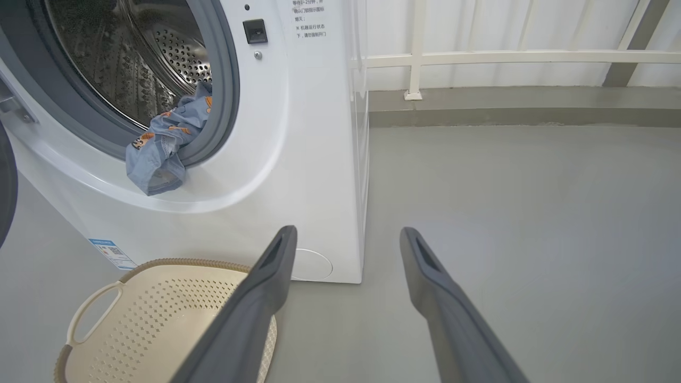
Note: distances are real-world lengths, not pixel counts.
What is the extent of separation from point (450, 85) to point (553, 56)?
35.5cm

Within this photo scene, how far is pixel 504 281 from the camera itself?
513 mm

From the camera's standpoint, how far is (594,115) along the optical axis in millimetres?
874

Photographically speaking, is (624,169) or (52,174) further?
(624,169)

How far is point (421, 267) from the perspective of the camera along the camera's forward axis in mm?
76

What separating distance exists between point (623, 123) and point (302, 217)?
1.21m

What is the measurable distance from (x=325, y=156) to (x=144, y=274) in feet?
1.34

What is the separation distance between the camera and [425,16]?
0.88 meters

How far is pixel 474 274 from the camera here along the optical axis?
1.747 feet

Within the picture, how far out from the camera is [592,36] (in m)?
0.85

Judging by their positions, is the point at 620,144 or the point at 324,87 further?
the point at 620,144

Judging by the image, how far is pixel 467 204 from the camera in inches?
26.75

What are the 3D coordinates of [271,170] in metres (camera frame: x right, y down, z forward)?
(-0.092, -0.028, 0.358)

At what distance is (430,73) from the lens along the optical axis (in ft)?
3.45

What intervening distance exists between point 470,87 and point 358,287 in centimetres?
96.8

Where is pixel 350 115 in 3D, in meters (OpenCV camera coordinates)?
(0.015, -0.086, 0.297)

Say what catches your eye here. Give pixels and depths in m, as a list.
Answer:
- white railing (505, 57): 0.905 m

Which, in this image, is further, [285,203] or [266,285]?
[285,203]
